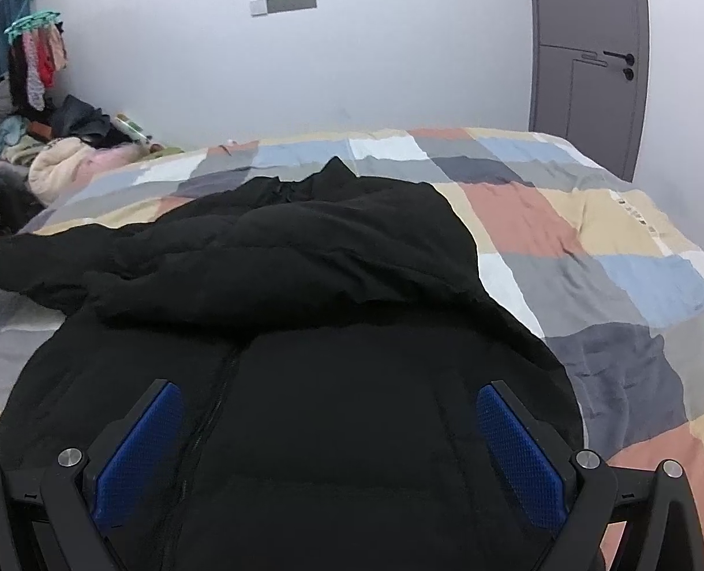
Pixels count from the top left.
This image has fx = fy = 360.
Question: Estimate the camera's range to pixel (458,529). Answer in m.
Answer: 0.174 meters or so.

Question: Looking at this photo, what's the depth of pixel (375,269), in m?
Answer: I'd estimate 0.322 meters.

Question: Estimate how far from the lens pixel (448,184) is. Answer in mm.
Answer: Somewhere near 659 millimeters.

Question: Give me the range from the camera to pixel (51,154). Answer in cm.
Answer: Looks like 126.7 centimeters.

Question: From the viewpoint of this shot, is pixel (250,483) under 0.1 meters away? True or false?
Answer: false

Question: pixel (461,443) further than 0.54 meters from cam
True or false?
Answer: false

